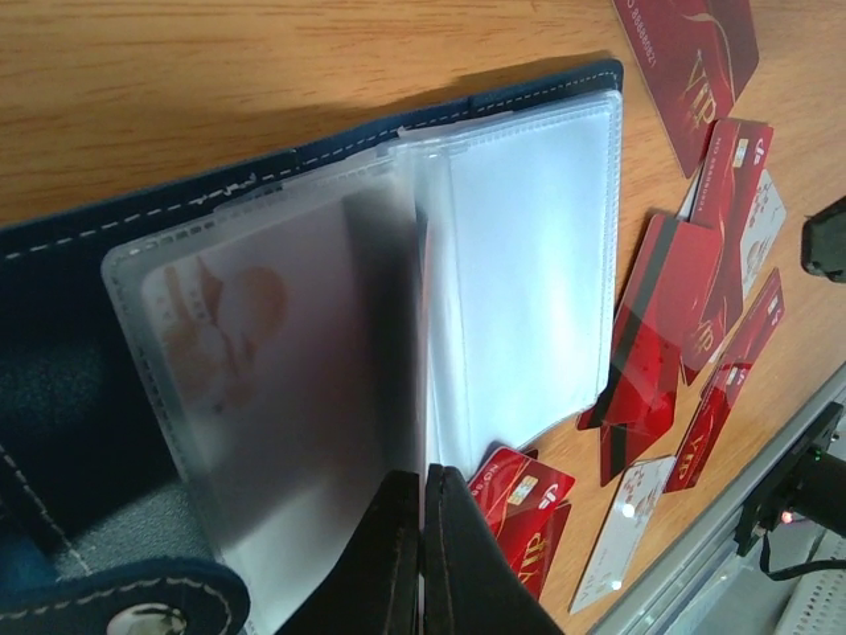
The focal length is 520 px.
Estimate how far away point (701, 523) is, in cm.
39.2
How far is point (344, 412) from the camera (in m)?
0.104
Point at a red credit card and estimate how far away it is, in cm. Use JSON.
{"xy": [738, 148], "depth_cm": 20.1}
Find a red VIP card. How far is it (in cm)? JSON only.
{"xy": [727, 380], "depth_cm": 29.3}
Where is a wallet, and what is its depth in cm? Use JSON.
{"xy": [415, 214], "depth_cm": 10.2}
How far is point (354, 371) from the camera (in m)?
0.103
